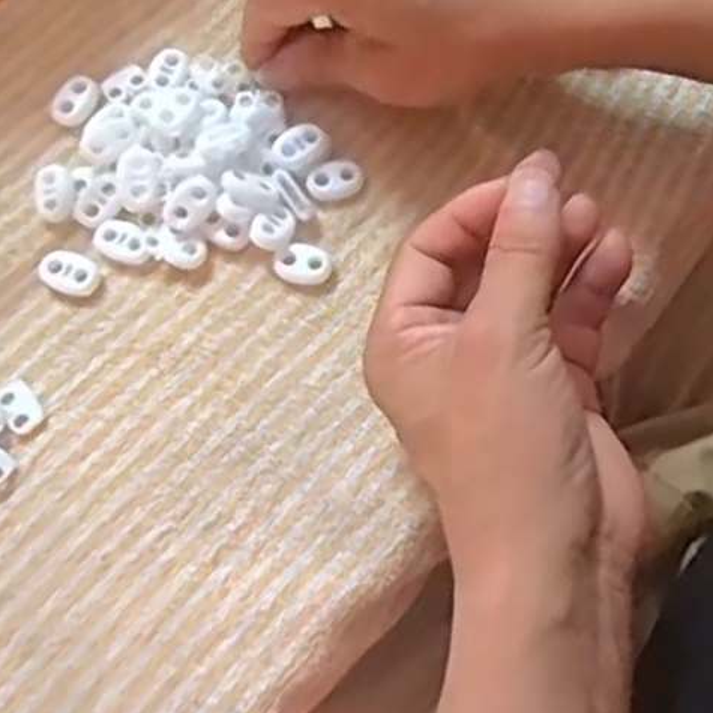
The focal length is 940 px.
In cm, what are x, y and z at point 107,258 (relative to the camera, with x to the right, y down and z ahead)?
(-9.4, -3.8, 36.5)

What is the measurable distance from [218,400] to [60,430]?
0.06 m

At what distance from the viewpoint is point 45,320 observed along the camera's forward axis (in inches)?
14.24

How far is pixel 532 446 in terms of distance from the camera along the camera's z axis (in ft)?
0.85

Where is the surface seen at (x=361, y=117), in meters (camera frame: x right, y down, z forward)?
(0.002, -0.097, 0.374)

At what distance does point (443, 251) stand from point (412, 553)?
10.7 cm

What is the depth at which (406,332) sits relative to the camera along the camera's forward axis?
0.987ft

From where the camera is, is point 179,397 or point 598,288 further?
point 179,397

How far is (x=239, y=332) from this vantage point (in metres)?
0.36

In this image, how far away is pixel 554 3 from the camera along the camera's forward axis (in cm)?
30.5

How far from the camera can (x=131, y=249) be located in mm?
363

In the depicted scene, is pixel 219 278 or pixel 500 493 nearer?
pixel 500 493

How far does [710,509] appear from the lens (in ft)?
1.28

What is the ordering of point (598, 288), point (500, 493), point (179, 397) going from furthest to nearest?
1. point (179, 397)
2. point (598, 288)
3. point (500, 493)

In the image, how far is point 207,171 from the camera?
356 millimetres

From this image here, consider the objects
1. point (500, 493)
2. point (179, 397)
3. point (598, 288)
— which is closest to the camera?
point (500, 493)

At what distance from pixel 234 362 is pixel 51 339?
68 mm

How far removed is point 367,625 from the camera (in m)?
0.34

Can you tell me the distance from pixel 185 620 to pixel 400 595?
0.07m

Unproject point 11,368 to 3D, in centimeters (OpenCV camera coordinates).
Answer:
(-12.4, 0.3, 35.6)

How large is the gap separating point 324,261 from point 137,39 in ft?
0.42

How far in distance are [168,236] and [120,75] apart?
7.9 cm
